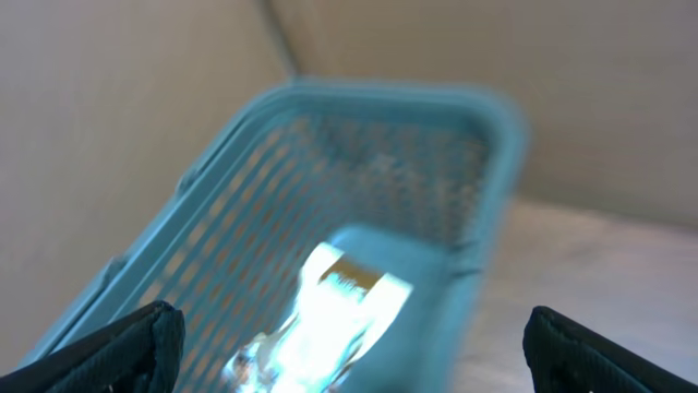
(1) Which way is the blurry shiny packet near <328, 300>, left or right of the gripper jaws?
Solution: left
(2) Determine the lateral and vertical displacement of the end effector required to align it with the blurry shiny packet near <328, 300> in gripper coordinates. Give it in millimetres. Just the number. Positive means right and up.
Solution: (-28, -250)
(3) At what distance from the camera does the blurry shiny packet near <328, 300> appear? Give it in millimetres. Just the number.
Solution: 459
